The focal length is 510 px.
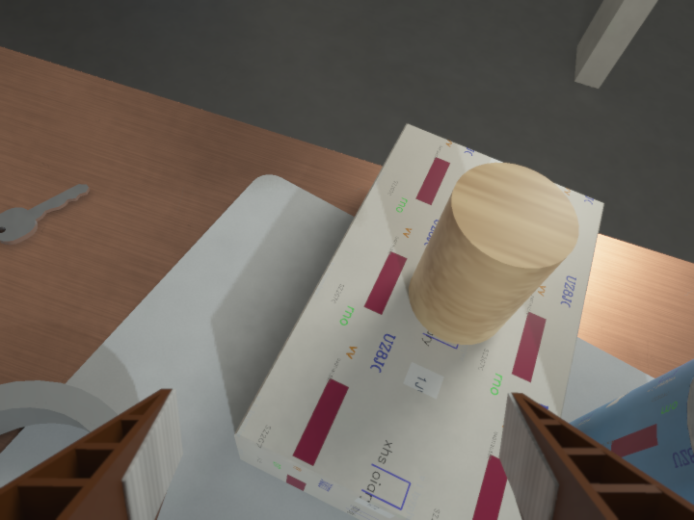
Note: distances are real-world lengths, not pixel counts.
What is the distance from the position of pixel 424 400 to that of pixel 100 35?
156.4 cm

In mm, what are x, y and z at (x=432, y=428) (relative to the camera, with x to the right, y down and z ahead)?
(32, 62, 190)

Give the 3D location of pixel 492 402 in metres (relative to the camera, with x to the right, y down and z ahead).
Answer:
(0.056, 0.055, 0.198)

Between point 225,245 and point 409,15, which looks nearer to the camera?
point 225,245

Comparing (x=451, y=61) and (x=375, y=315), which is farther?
(x=451, y=61)

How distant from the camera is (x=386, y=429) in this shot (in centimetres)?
18.7

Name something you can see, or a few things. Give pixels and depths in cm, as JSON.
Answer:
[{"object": "cylinder", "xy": [491, 251], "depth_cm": 15.9}, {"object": "box", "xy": [399, 384], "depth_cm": 19.7}, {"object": "key", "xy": [27, 220], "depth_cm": 26.6}, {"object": "can", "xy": [652, 429], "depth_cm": 15.5}]

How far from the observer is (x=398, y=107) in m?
1.415

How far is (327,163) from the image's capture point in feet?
1.036

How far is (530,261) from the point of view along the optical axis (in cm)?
15.9

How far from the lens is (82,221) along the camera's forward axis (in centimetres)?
27.3

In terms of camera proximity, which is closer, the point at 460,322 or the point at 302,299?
the point at 460,322

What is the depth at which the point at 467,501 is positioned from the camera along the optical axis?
17.8 cm

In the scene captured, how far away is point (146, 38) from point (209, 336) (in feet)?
4.737

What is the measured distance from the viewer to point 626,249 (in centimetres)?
31.0

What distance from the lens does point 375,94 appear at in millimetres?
1430

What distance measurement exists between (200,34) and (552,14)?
1.170 meters

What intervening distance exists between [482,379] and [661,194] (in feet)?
4.664
